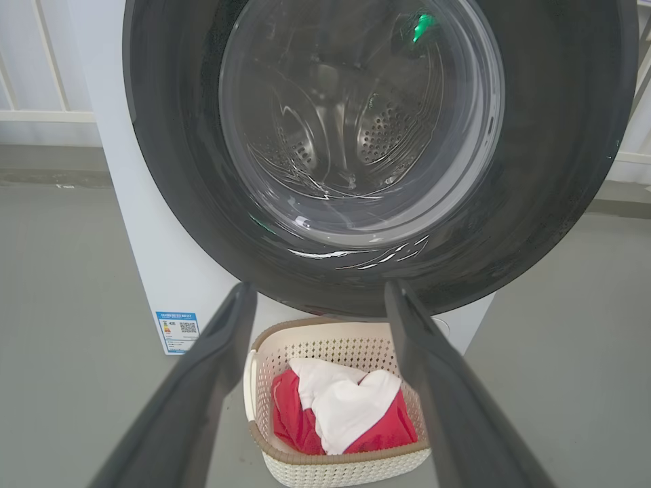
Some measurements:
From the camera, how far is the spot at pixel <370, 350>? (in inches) 24.7
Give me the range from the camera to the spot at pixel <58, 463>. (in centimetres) 43.1
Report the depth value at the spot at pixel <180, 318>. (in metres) 0.574
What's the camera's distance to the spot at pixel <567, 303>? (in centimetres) 101.0
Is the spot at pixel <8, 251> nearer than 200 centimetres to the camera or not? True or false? True.
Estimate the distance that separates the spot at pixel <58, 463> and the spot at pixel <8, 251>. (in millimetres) 573
